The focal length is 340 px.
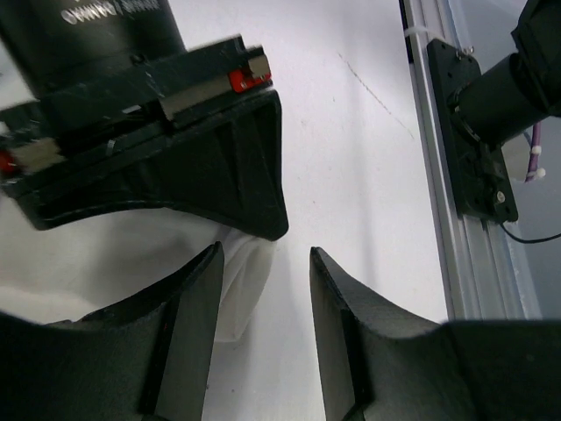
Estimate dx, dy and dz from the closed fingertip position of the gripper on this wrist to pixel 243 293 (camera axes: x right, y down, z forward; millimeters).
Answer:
(-14, 26, 38)

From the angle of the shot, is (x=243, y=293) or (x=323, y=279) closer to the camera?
(x=323, y=279)

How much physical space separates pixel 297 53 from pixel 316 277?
217 mm

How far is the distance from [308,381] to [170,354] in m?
0.128

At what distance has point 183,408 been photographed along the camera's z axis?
9.2 cm

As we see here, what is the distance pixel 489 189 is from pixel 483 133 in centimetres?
5.2

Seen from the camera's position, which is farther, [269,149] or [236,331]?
[236,331]

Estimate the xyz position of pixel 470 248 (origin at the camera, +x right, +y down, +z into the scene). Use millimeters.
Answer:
(157, 29, 279)

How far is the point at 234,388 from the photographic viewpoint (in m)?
0.169

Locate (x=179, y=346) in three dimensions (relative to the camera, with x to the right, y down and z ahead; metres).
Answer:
(-0.025, 0.034, 0.087)

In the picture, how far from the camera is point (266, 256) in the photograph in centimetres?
19.9

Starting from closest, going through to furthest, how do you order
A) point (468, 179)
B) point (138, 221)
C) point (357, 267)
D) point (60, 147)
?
point (60, 147) < point (138, 221) < point (357, 267) < point (468, 179)

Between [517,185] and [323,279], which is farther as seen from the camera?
[517,185]

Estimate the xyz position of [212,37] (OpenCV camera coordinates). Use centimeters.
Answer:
(-4.8, -12.6, 24.5)

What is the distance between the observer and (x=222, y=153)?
0.468 feet

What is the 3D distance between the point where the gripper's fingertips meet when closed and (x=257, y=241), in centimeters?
4.5

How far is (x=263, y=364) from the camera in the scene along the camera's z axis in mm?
179

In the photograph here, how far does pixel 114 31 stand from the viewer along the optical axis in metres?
0.102

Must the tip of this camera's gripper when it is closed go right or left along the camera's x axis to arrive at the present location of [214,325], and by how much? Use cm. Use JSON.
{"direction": "left", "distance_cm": 1.9}

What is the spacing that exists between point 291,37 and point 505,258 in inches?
10.30

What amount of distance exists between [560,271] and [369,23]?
11.84 inches

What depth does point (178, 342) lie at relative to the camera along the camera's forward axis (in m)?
0.086

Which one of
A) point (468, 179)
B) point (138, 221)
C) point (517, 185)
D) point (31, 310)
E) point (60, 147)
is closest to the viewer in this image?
point (60, 147)

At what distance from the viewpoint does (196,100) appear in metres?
0.119

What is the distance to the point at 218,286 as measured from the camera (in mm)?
138

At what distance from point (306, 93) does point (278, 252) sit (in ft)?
0.431

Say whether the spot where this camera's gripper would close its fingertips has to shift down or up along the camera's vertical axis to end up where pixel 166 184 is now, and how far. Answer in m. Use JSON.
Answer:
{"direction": "up", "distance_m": 0.028}
